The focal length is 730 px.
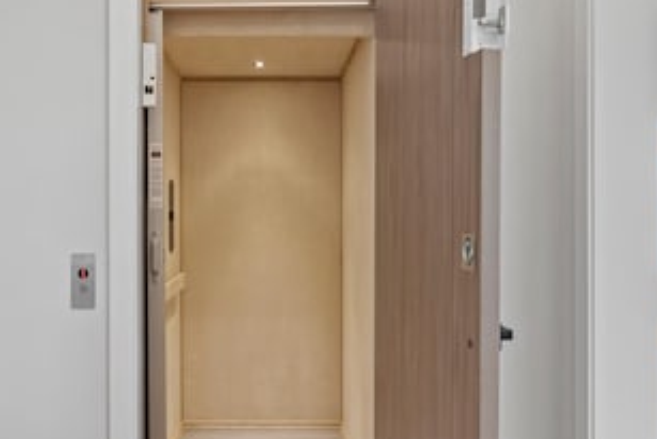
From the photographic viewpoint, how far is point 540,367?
2.34 m

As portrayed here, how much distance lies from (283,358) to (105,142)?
7.79 ft

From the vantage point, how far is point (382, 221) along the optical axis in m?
2.38

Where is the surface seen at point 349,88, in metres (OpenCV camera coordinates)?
(0.10, -0.68, 3.90)

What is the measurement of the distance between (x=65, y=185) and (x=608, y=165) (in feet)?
5.33

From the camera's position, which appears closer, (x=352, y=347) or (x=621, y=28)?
(x=621, y=28)

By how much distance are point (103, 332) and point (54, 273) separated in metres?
0.24

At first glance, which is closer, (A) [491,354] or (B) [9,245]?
(A) [491,354]

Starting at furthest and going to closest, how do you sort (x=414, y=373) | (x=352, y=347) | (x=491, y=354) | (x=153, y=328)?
(x=352, y=347)
(x=153, y=328)
(x=414, y=373)
(x=491, y=354)

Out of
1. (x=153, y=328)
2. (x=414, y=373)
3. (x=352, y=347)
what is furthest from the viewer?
(x=352, y=347)

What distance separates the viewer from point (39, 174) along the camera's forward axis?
223 centimetres

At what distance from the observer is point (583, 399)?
2.19 metres

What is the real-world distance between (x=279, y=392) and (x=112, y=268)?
7.51ft

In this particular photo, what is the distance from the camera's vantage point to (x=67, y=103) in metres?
2.24

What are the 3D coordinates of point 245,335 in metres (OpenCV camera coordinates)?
(-0.51, 0.69, 4.32)

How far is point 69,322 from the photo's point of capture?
2234mm

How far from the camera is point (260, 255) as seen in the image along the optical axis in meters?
4.33

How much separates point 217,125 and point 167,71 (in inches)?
23.9

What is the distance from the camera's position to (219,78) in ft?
14.0

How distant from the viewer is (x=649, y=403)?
7.13 feet

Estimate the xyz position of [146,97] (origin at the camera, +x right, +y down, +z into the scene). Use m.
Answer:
(-0.60, -0.40, 2.36)

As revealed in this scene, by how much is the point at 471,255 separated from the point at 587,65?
35.0 inches

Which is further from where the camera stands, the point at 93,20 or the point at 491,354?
the point at 93,20
